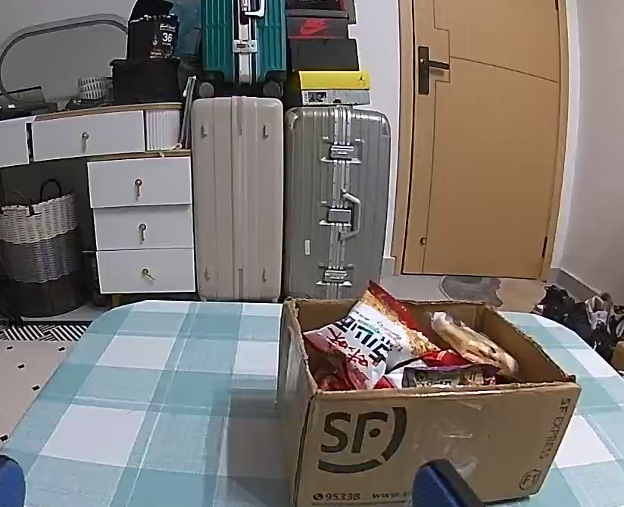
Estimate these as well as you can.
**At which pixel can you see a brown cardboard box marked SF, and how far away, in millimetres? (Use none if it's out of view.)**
(x=429, y=442), 295mm

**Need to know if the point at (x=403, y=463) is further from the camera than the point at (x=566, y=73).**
No

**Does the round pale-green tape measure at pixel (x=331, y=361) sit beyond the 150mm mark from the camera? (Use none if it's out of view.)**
none

